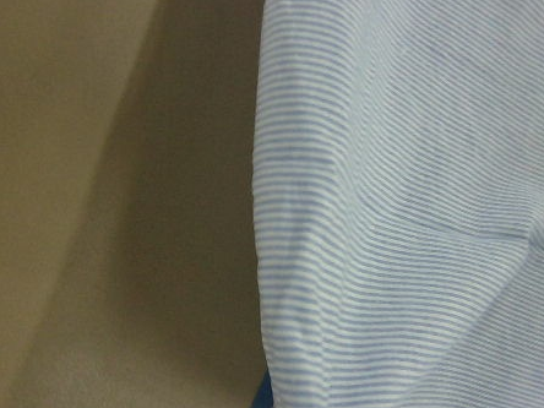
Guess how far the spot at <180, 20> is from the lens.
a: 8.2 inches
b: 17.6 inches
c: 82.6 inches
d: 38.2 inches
a

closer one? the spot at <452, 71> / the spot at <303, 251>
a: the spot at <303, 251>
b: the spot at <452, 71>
a

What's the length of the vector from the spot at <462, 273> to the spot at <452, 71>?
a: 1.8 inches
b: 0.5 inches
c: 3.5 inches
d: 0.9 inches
c

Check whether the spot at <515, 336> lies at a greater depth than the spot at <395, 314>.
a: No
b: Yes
b

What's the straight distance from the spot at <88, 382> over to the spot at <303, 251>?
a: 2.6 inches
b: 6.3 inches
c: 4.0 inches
c

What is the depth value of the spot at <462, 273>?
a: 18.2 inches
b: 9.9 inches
b

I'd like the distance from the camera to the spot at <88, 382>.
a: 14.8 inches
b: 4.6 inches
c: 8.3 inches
c

